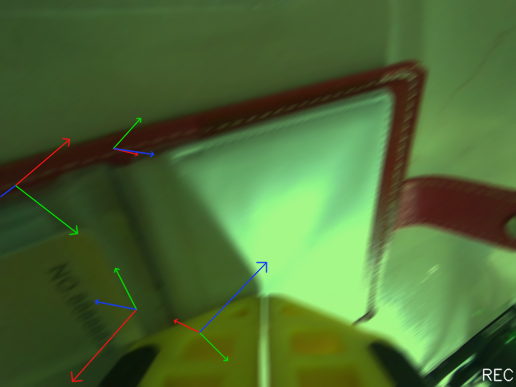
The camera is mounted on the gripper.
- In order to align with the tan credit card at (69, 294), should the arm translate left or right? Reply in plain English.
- To line up with the tan credit card at (69, 294), the gripper must shift left.
